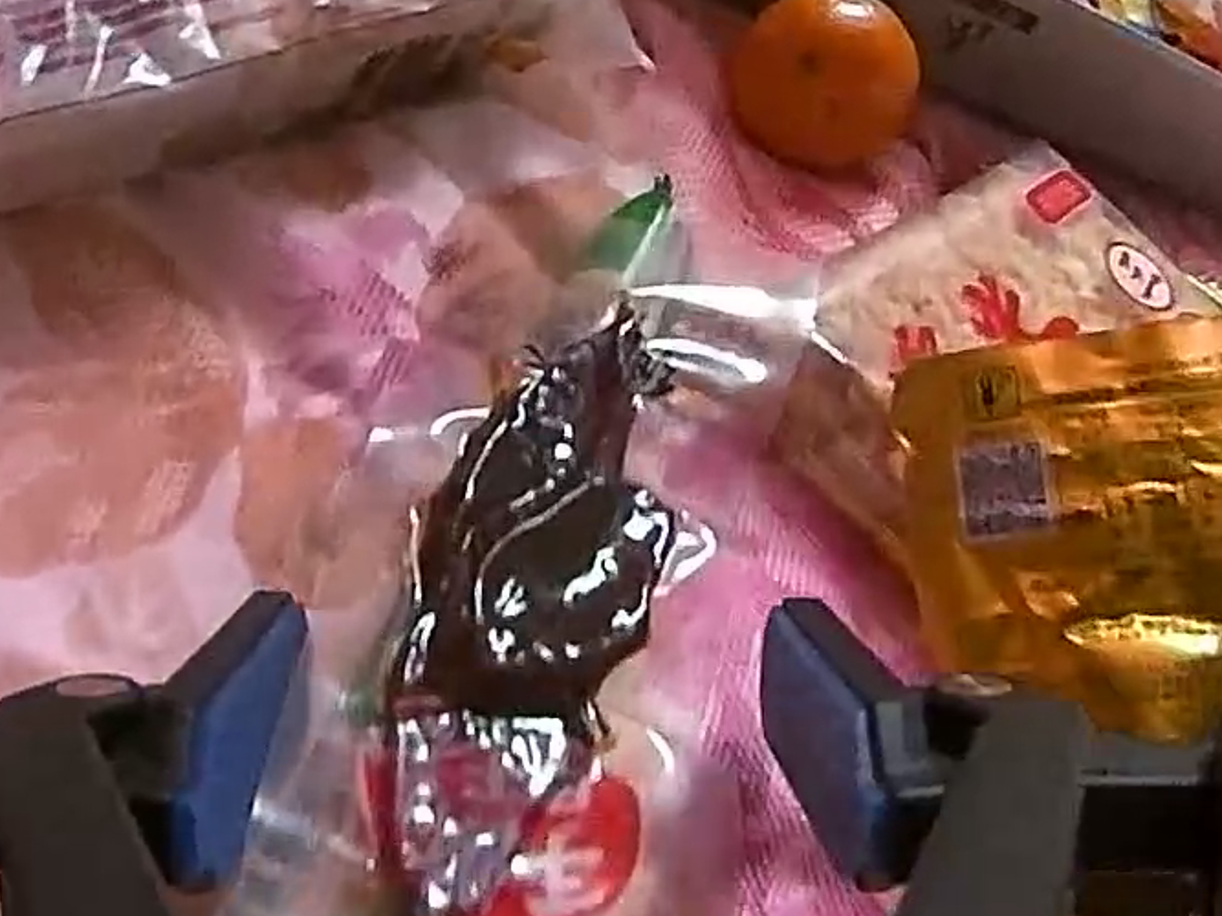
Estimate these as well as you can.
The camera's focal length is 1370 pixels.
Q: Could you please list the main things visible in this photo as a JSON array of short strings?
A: ["orange citrus fruit", "clear vacuum-sealed pack of dark food", "shiny gold packet", "clear packet with red markings", "pink patterned cloth", "two gripper jaws with blue pads", "boxes or trays at the edges"]
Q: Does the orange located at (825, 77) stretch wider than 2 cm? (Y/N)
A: Y
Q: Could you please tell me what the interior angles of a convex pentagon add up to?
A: The interior angles of a convex pentagon add up to 540 degrees.
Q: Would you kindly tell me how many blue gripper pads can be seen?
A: There are two blue gripper pads in view.
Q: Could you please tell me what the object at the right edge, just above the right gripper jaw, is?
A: A shiny gold packet
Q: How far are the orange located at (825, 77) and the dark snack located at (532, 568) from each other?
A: About 12.4 cm
